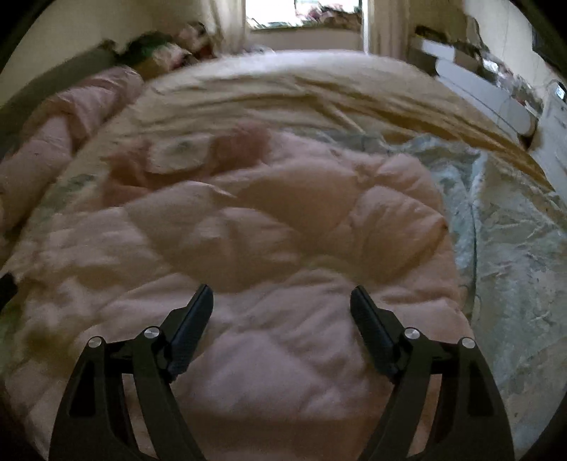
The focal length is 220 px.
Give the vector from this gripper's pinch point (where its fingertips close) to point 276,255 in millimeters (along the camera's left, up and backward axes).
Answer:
(5, 23, -2)

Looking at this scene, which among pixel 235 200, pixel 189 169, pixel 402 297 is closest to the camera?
pixel 402 297

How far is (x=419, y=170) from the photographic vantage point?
0.515ft

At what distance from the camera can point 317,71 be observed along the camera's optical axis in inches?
20.95

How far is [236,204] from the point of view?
149 mm

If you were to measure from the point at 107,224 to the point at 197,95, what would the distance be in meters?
0.53

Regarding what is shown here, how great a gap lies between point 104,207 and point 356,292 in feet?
0.90

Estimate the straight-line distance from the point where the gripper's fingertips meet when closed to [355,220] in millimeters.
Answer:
65

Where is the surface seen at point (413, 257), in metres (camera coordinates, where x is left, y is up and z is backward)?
(-0.080, -0.015, -0.116)

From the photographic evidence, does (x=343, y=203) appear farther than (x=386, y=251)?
Yes

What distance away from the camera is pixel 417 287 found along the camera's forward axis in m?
0.11

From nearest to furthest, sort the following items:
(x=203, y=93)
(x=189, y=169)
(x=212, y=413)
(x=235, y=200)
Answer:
(x=212, y=413) → (x=235, y=200) → (x=189, y=169) → (x=203, y=93)

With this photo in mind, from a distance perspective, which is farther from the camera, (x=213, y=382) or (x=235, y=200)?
(x=235, y=200)

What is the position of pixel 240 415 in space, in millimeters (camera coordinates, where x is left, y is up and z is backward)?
(21, -90, -78)

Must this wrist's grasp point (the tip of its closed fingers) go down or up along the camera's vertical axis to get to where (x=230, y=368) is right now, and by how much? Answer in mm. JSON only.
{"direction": "down", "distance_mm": 34}

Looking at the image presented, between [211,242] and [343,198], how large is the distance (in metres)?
0.09

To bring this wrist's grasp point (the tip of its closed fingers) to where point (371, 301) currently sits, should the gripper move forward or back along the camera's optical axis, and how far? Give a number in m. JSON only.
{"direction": "back", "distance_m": 0.035}

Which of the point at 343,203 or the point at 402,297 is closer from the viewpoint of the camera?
the point at 402,297

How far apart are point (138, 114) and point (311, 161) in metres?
0.70

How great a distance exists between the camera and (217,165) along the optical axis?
21.1 centimetres

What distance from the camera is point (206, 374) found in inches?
3.63

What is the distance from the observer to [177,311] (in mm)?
87

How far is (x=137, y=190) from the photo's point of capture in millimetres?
206

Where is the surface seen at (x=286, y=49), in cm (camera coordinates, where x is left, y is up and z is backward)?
(-4.1, 197.4, -172.7)

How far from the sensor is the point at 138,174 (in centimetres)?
22.1

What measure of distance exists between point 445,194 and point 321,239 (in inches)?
7.41
